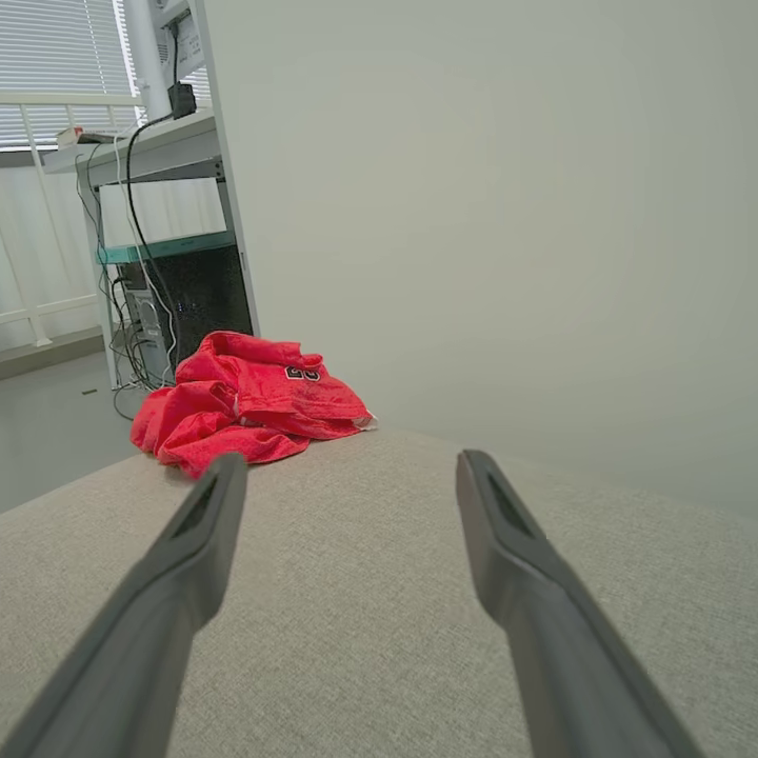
Say the depth of the red cloth at (257, 401). In inches, please. Answer: 18.8 inches
Whats the length of the red cloth at (257, 401)
In inches, please. Answer: 8.5 inches
